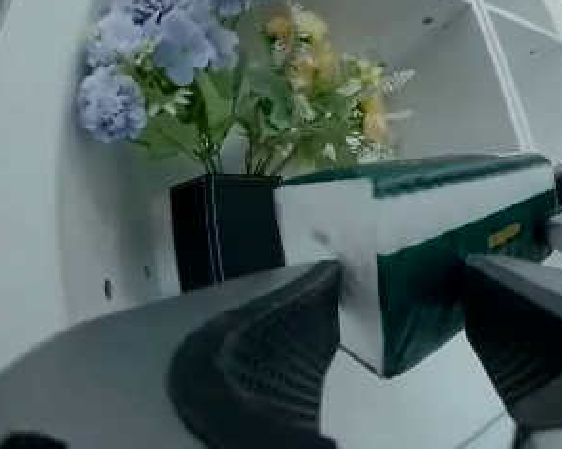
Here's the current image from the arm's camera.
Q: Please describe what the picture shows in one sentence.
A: A gripper with dark fingers holds a green and white box-shaped object in front of white shelving, where blue and yellow-orange flowers stand in a black container.
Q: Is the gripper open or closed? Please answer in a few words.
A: Partly open, around an object.
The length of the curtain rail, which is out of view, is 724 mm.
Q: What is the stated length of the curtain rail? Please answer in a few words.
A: 724 mm
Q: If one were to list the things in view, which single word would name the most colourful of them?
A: Flowers
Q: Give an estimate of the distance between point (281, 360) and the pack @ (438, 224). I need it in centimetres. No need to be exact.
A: 6 cm
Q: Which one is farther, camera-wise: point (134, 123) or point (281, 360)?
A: Point (134, 123)
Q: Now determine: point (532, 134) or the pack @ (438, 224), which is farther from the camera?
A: Point (532, 134)
